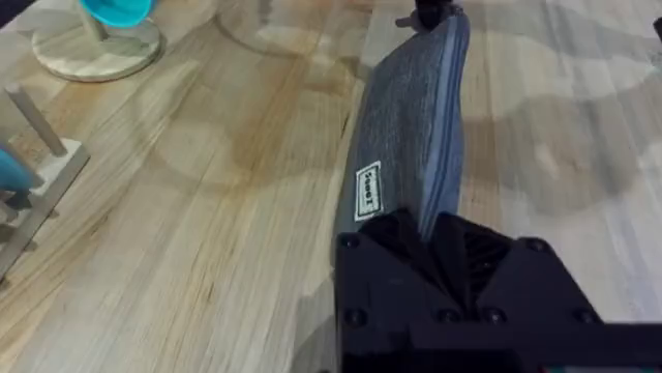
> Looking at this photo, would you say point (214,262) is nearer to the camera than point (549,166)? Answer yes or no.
yes
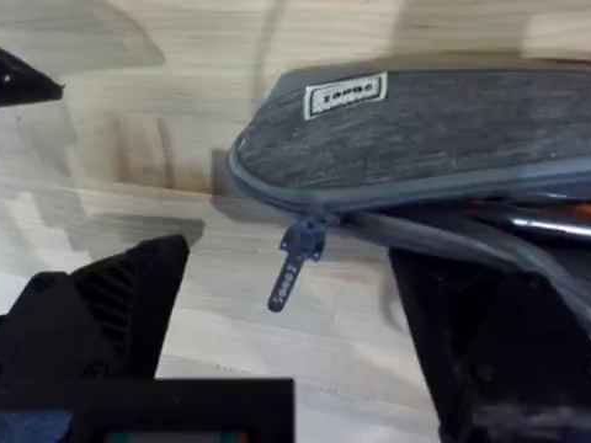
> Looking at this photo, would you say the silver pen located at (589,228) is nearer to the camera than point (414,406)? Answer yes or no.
yes
